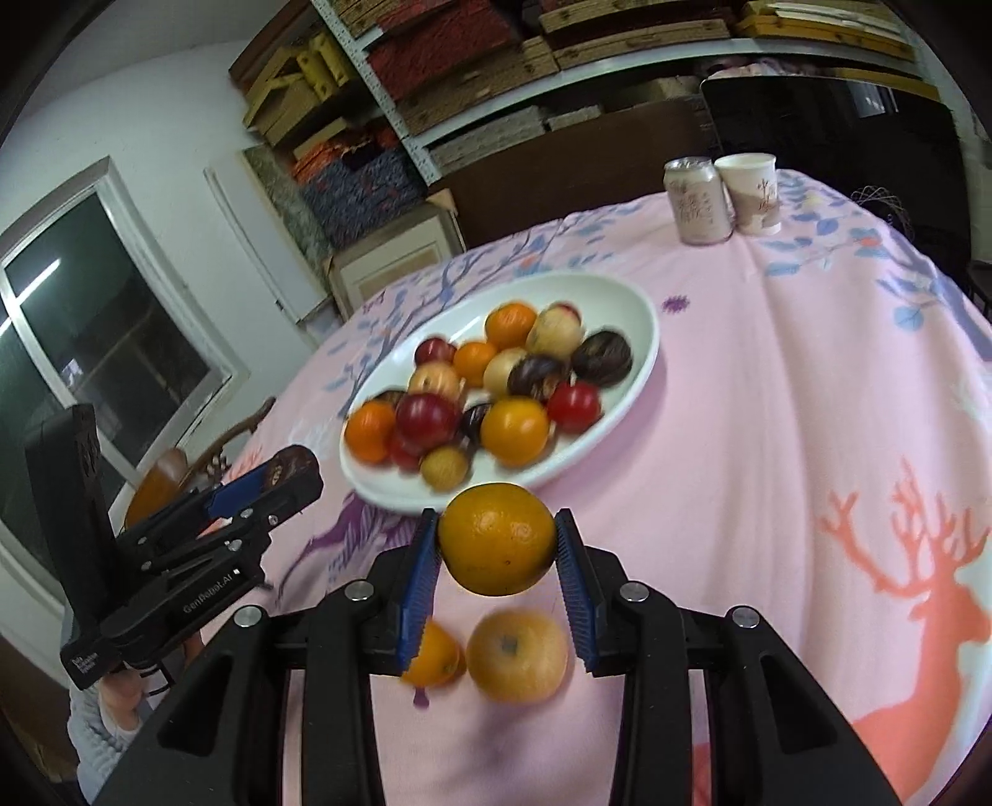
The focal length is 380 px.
Looking through the camera, how would the red fruit at pixel x=428, y=418 have to move, left/right, up/down and forward/back, to end up at the red cherry tomato at pixel x=573, y=407? Right 8.2 cm, up 0.6 cm and back 1.2 cm
Is the red fruit at pixel x=428, y=418 too wide for gripper fingers that max out at 6 cm? (yes/no) No
Keeping the plate at pixel x=604, y=301 where it is, which way must the red fruit at pixel x=428, y=418 be moved to reach it, right or left? Right
Answer farther or closer: relative to the camera, which way must the plate at pixel x=604, y=301 move to reach the orange at pixel x=497, y=541? Closer
Up or down in the image: which way must the orange at pixel x=497, y=541 move to reach the red fruit at pixel x=428, y=418? Up
